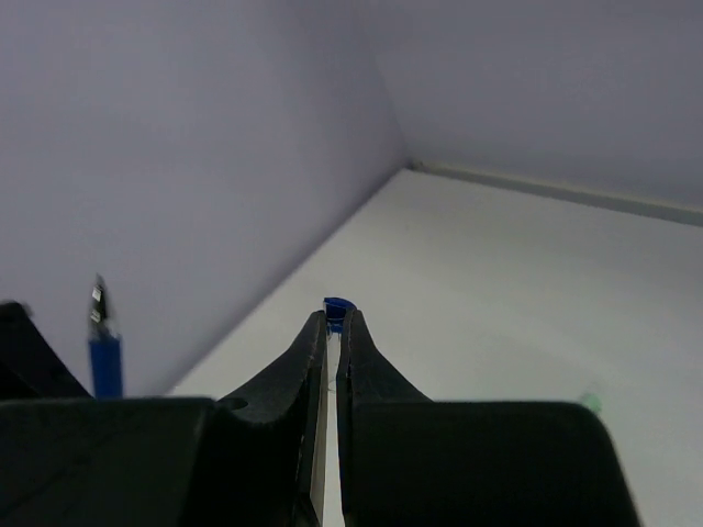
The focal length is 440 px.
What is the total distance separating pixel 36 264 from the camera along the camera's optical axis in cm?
53.6

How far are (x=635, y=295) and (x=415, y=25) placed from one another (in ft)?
1.563

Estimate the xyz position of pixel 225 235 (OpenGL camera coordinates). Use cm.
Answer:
(-20.2, 4.9, -68.5)

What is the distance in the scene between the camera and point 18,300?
53.5 centimetres

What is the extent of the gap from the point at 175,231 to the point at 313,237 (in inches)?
9.77

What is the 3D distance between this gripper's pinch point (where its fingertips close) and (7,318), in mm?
156

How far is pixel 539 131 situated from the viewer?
0.620 metres

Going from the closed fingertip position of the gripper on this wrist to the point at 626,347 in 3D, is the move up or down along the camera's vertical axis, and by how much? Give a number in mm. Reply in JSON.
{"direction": "down", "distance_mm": 63}

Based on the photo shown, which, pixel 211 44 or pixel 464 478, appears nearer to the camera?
pixel 464 478

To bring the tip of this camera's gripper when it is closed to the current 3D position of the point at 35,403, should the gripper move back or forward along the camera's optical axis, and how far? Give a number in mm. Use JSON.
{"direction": "back", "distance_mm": 114}

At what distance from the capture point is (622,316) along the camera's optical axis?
0.462 metres

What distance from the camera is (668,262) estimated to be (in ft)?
1.590

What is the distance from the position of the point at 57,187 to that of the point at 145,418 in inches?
24.13

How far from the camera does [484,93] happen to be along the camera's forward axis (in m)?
0.639

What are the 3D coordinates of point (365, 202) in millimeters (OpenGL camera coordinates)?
(23, 125, -850)

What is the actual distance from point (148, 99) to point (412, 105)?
16.88 inches

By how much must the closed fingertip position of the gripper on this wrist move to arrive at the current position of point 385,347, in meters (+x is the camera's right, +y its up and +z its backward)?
(0.046, -0.085, -0.412)

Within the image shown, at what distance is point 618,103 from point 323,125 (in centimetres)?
43.5

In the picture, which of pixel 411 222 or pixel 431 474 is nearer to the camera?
pixel 431 474

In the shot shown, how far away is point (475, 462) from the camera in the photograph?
0.102ft

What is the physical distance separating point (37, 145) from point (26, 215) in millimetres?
85

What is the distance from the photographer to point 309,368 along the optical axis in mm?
95

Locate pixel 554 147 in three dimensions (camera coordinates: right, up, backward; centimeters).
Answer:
(28.9, 17.1, -62.2)

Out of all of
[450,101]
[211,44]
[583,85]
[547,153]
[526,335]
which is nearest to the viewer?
[526,335]

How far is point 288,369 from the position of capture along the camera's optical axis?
9.4cm

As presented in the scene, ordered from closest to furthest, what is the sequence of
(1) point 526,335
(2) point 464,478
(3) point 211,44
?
(2) point 464,478 < (1) point 526,335 < (3) point 211,44

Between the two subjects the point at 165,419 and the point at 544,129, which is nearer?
the point at 165,419
